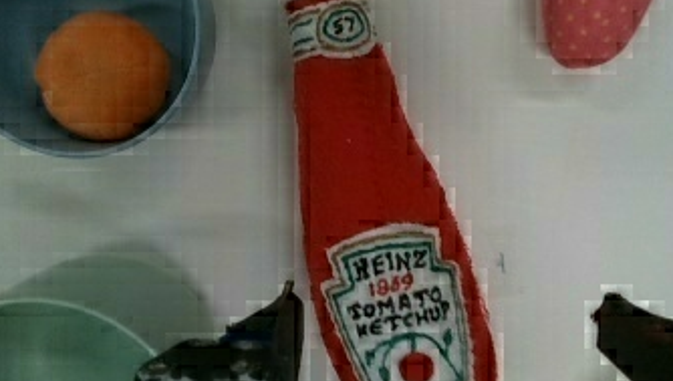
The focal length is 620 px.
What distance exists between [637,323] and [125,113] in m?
0.225

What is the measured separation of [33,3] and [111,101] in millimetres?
72

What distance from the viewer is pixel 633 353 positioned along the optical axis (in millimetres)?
146

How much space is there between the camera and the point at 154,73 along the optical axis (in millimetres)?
286

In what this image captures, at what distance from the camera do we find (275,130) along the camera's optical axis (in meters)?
0.310

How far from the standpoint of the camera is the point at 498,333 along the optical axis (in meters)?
0.293

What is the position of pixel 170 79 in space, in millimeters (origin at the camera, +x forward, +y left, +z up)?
(302, 81, 54)

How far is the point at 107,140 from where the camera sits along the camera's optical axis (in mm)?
287

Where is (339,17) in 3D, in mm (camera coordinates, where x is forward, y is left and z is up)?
(276, -1, 77)

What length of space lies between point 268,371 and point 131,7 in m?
0.250

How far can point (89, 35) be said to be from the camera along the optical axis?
276mm

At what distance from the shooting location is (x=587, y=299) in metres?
0.293

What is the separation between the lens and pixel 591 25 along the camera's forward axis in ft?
0.877

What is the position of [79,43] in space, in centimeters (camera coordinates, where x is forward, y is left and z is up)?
(27.5, 11.4, 6.5)

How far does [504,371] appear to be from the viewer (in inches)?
11.41
